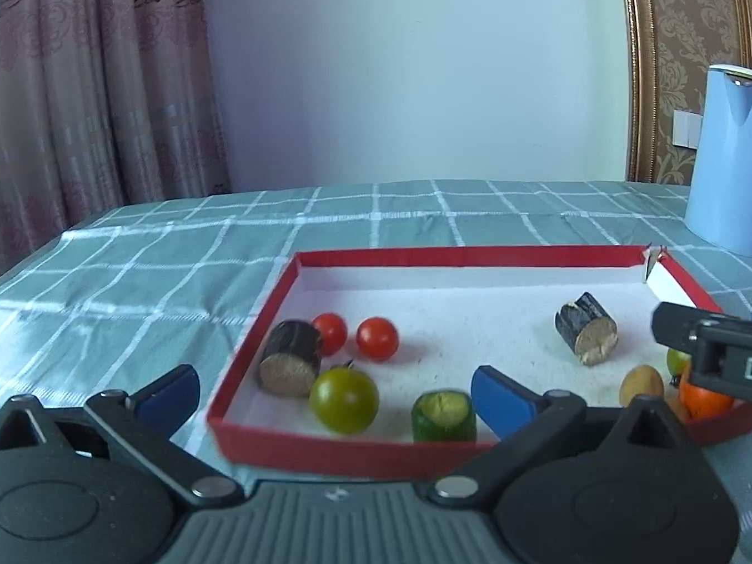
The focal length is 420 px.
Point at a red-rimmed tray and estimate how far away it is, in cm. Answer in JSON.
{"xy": [348, 453], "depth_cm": 16.4}
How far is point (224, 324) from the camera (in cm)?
30.9
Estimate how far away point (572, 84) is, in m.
0.87
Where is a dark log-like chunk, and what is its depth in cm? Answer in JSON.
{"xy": [291, 365], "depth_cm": 22.0}
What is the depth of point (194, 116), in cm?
120.8
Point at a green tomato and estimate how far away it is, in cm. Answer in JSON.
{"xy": [344, 399], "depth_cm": 19.1}
